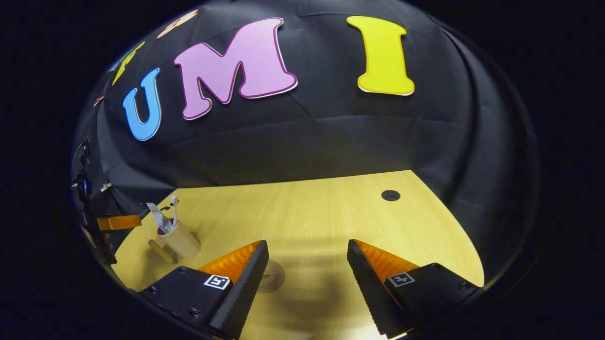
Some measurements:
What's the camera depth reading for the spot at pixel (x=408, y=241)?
about 23.0 centimeters
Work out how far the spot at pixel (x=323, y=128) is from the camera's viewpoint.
about 42.4 centimeters
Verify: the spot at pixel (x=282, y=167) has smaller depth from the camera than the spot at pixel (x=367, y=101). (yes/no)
no
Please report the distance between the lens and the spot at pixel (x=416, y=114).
about 35.5 centimeters
